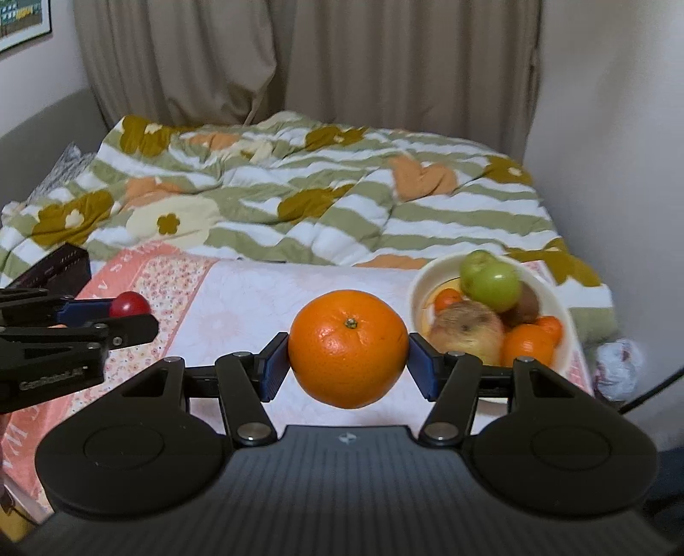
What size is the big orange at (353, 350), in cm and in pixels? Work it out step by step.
Physical size ≈ 4.8 cm
Edges: (290, 334), (404, 363)
Size in pixels = √((404 - 290)² + (363 - 334)²) = 118 px
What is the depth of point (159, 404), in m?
0.060
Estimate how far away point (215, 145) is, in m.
1.012
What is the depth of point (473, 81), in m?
1.143
